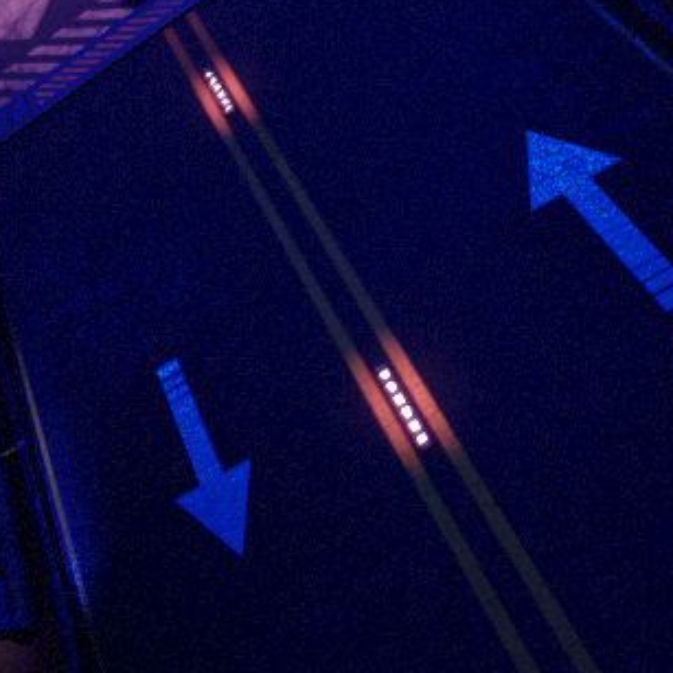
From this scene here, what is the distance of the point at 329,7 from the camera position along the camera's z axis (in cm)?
1150

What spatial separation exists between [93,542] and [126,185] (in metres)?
5.77

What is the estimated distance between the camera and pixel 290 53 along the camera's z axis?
37.2ft

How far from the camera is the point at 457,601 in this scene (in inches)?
296

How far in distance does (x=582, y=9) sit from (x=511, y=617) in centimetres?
775

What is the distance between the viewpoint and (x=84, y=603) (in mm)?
8490

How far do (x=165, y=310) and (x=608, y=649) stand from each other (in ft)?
22.2

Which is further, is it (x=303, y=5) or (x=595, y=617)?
(x=303, y=5)

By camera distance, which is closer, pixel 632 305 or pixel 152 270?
pixel 632 305

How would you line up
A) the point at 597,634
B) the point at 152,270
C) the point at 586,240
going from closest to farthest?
the point at 597,634 < the point at 586,240 < the point at 152,270

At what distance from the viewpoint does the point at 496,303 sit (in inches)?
345

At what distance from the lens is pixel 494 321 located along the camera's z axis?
8.68 m

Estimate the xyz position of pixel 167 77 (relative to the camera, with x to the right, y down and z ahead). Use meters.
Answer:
(-2.97, -4.41, 11.95)

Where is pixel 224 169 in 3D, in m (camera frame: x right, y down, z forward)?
(-1.79, -2.53, 10.77)

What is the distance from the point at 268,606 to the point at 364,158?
6100 millimetres

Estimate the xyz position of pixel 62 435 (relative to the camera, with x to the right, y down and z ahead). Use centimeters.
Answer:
(-401, 144, 961)

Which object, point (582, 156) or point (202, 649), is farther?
point (582, 156)

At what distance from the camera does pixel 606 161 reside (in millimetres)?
9165

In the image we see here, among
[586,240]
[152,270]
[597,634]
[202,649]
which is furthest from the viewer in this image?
[152,270]

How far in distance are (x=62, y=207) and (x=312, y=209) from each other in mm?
4537

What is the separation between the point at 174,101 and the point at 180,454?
20.1 feet

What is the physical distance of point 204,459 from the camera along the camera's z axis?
8894mm

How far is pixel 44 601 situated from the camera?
8423mm
